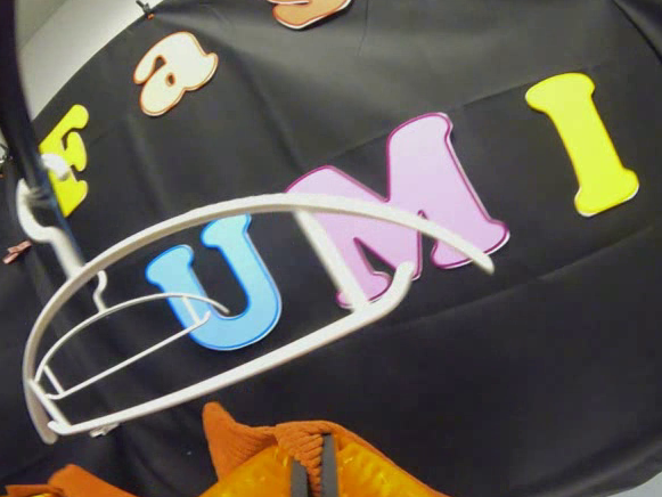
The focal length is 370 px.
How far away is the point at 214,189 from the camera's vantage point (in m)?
0.73

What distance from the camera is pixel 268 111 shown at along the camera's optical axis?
2.242ft

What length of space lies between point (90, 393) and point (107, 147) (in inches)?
33.21

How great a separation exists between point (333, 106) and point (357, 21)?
0.23m

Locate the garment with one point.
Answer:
(252,433)

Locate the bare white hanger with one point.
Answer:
(252, 302)

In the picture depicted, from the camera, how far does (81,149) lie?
0.82 meters

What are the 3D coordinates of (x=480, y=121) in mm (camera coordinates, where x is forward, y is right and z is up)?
(589, 273, 264)

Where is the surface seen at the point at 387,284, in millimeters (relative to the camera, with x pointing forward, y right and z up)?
(661, 105, -74)

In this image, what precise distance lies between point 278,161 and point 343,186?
14.3 cm

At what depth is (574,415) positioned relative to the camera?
23.91 inches

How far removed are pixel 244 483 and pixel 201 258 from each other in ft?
2.30

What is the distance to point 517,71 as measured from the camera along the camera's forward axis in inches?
21.74

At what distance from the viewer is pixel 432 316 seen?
651 mm

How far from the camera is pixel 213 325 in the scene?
2.488 feet

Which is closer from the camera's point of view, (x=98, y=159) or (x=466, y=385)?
(x=466, y=385)

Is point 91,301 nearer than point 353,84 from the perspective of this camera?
No

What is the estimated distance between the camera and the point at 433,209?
629mm
